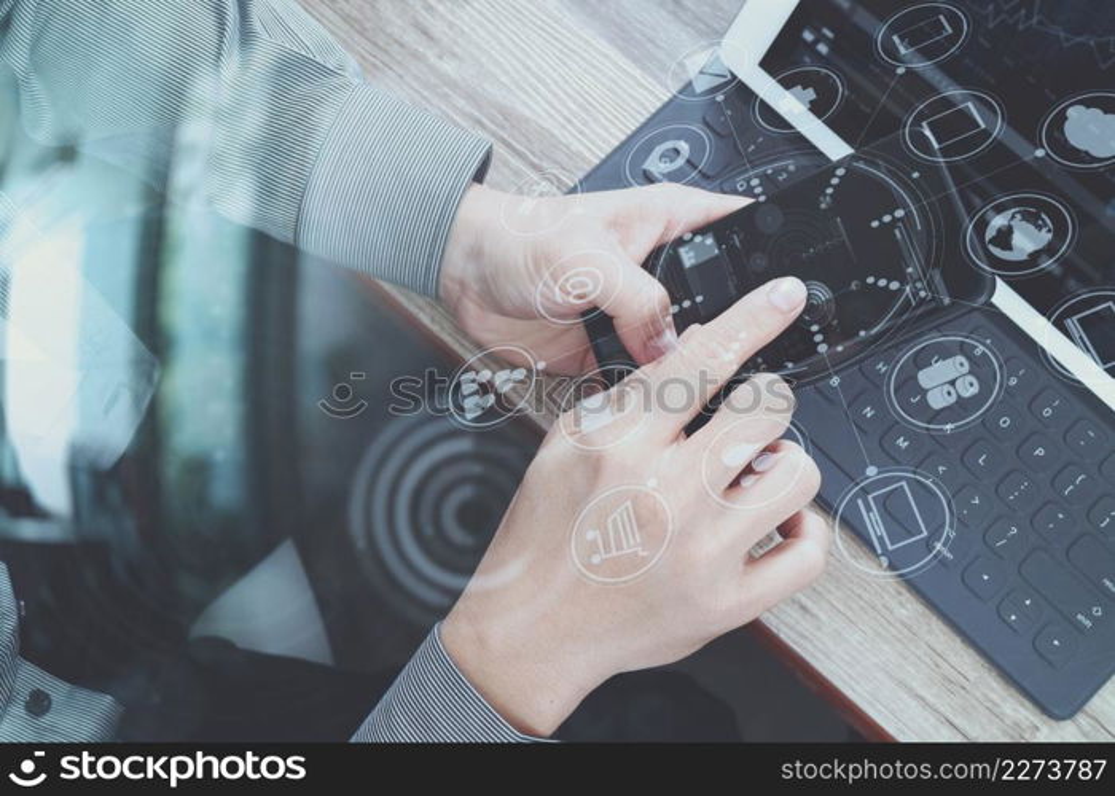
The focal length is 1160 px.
1. Does the striped shirt cuff @ (389, 190) fit in 33 mm of space side to side?
[1] No
[2] Yes
1
2. How long is the black smartphone @ (838, 258) in actual size?
[1] 294 mm
[2] 64 mm
[3] 137 mm
[4] 30 mm
3
3. What is the true 3D distance from the striped shirt cuff @ (389, 190) to the keyboard key @ (1064, 591)?
[1] 294 mm
[2] 2581 mm
[3] 607 mm
[4] 1251 mm
1
4. Before I go further, how long is the keyboard key @ (1064, 591)?
[1] 77 mm
[2] 37 mm
2
